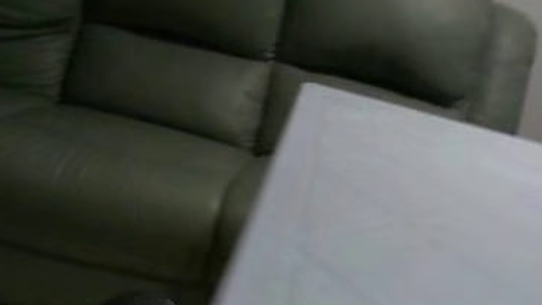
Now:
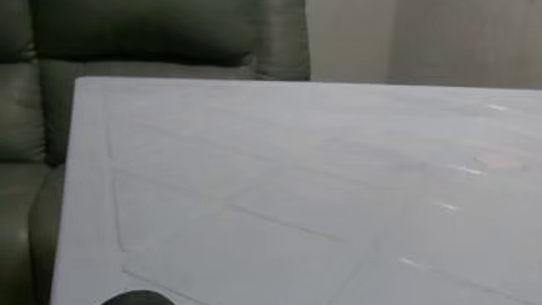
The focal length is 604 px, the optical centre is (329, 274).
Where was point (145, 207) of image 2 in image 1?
[333, 202]
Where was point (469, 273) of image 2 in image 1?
out of view
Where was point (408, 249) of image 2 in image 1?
out of view
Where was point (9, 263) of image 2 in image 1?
[197, 226]
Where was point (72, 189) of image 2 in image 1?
[278, 171]
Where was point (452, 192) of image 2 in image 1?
out of view
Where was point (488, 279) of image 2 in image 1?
out of view
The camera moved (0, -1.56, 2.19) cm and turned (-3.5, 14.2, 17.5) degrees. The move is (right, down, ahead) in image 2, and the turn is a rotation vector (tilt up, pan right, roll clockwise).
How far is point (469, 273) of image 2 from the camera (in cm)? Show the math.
Match in image 1: out of view, so can't triangulate
Depth by eye: about 35.0 cm
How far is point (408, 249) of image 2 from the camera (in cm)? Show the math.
Match in image 1: out of view, so can't triangulate
Depth by eye: about 37.2 cm
